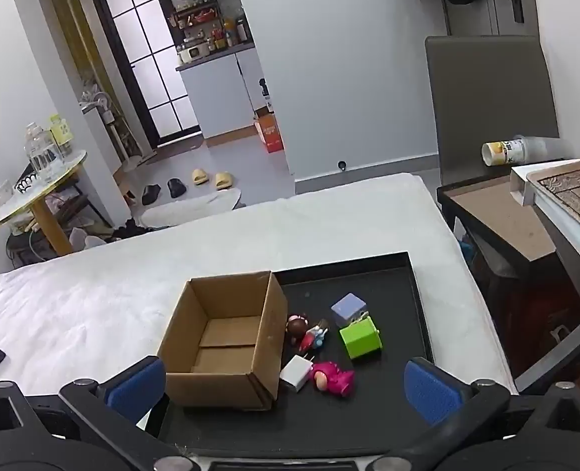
the surface at (273, 82) z-depth: 1612 mm.
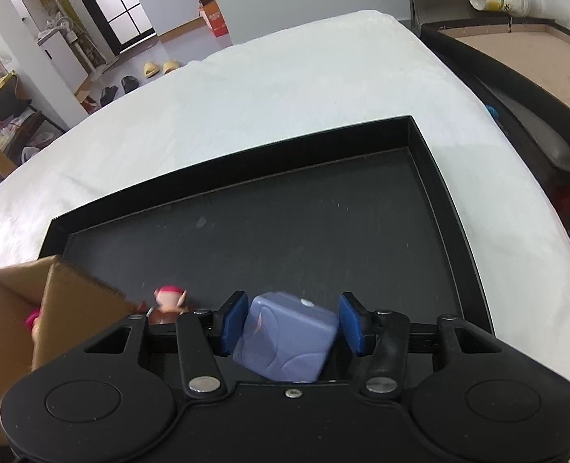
the surface at (271, 86) z-depth: 326 mm.
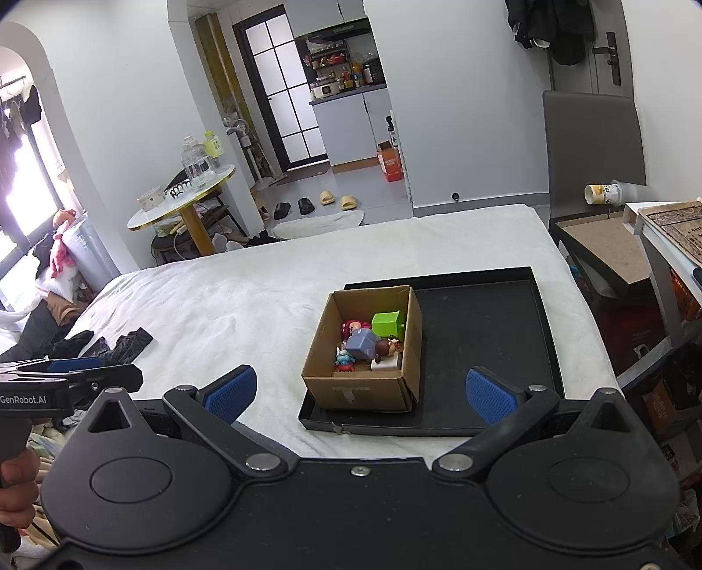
the surface at (475, 212) z-depth: 855 mm.
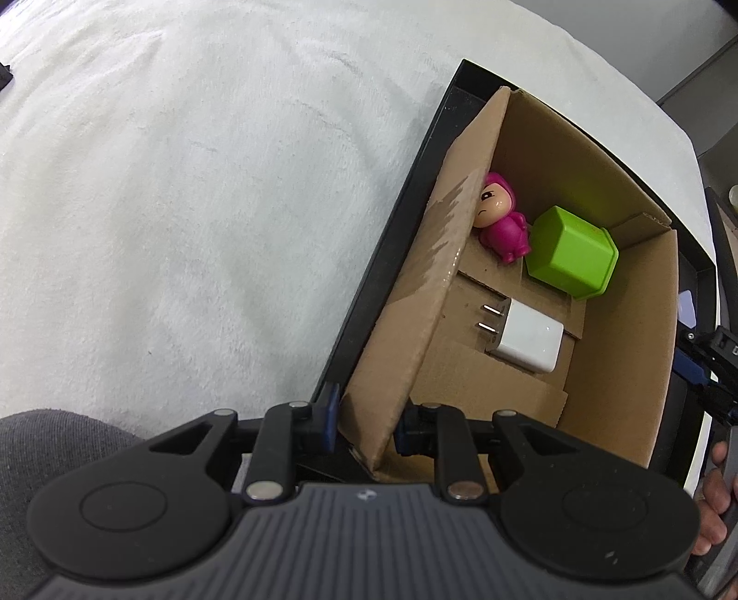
the surface at (287, 418) z-depth: 92 mm.
